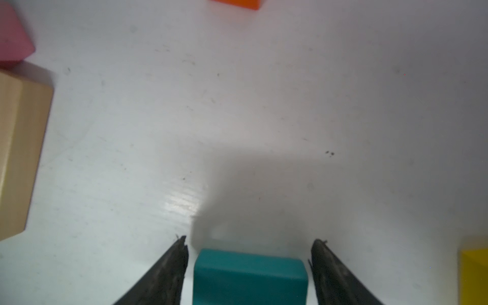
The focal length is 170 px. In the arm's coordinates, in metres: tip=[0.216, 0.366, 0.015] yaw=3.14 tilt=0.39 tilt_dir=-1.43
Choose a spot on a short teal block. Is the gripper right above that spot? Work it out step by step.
Short teal block: pixel (250, 277)
Where the gripper would land: (253, 250)
Error right in the picture ≈ -0.001 m
Error up in the picture ≈ -0.005 m
Picture right, in the arm's axes = (cos(yaw), sin(yaw)) = (cos(3.14), sin(3.14)) = (-1.000, 0.002)
Picture up, in the arm's axes = (-sin(yaw), cos(yaw)) = (-0.002, -1.000)
Move = error right * picture right + error up * picture up = -0.001 * (-1.000, 0.002) + (-0.005) * (-0.002, -1.000) = (0.001, 0.005) m
New position = tip + move = (0.216, 0.366) + (0.001, 0.005) = (0.217, 0.371) m
Distance to move = sqrt(0.001^2 + 0.005^2) = 0.005 m
Lined up (within 0.02 m)? 0.005 < 0.02, so yes
